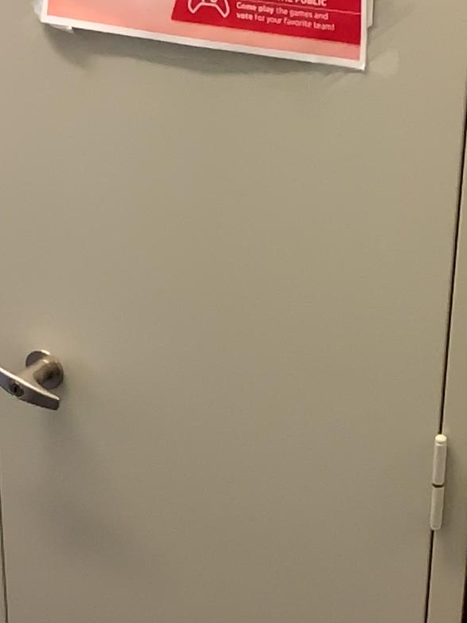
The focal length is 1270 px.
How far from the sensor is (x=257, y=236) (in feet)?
3.54

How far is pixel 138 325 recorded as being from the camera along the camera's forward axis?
1179 mm

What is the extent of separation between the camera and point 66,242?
1.18 meters

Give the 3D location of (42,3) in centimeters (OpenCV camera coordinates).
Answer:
(-16, -26, 108)

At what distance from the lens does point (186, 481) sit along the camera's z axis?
48.2 inches

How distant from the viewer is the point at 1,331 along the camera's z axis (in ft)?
4.15

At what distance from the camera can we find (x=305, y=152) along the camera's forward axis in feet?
3.36

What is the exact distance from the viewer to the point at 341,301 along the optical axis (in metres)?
1.06

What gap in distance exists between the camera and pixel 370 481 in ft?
3.68

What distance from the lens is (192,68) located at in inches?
41.0
